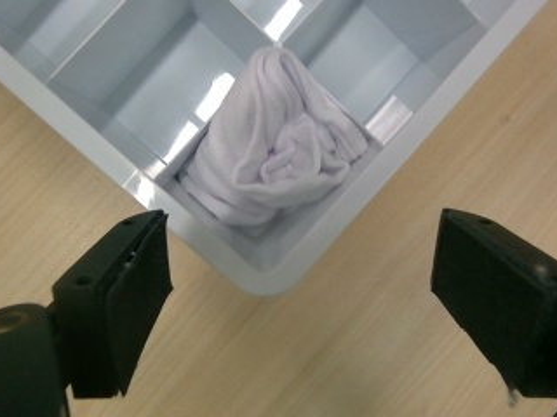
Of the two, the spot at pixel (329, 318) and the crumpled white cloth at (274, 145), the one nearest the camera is the crumpled white cloth at (274, 145).
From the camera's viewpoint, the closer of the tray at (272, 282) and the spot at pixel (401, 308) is the tray at (272, 282).
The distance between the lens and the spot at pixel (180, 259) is 0.21m.
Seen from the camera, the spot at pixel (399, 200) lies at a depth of 0.23m.
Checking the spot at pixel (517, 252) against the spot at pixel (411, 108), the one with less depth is the spot at pixel (517, 252).
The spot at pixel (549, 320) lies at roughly 0.07m from the camera.
